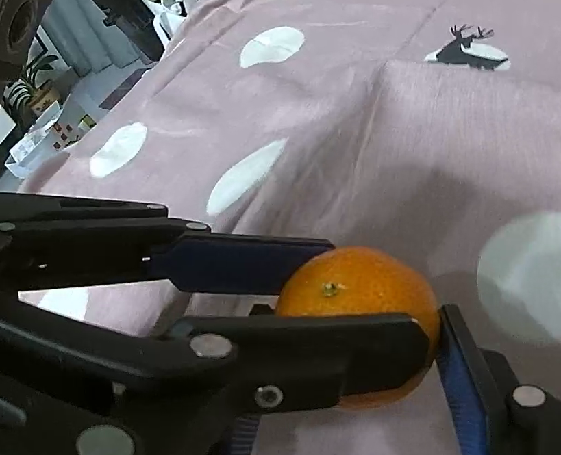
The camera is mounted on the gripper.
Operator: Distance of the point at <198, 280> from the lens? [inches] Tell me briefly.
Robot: From the lens, the point at <198, 280> is about 5.0 inches away.
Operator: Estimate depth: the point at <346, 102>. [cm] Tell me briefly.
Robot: The camera sees the point at <346, 102> at a depth of 25.7 centimeters.
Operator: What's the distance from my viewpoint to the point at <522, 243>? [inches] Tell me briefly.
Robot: The distance from the camera to the point at <522, 243> is 7.1 inches.
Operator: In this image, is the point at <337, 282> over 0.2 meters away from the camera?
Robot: Nope
